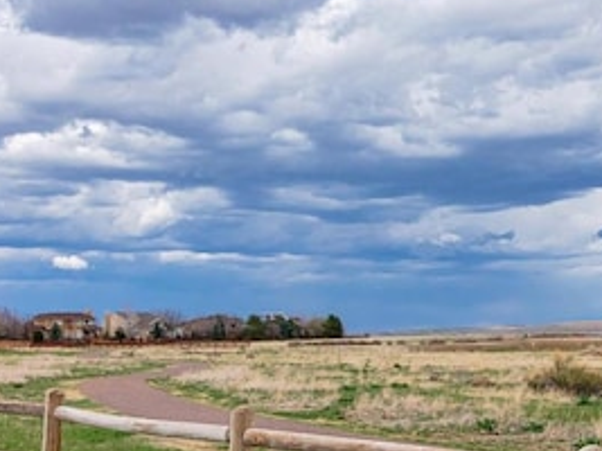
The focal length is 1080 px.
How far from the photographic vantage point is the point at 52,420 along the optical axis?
918 centimetres

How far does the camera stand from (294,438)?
23.2 feet

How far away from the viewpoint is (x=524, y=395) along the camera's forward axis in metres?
30.3

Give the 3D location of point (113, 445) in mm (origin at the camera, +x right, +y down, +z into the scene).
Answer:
(-3220, 3815, 18785)

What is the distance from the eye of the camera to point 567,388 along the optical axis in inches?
1241

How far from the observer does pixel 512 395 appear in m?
30.2

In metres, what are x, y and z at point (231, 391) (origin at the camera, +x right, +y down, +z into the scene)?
(-2.28, 5.47, 35.48)

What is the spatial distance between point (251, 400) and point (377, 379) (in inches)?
399

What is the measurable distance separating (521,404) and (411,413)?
410 centimetres

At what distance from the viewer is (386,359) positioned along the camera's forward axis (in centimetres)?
6460

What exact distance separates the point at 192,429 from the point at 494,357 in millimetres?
61471

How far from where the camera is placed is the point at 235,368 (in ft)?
168

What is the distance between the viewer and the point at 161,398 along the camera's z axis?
111 feet

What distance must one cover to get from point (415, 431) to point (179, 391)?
17.6 metres

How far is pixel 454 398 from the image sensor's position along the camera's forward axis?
1152 inches

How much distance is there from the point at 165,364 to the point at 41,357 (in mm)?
17438

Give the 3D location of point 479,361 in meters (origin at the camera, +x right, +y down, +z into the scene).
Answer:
(10.00, 7.66, 59.49)
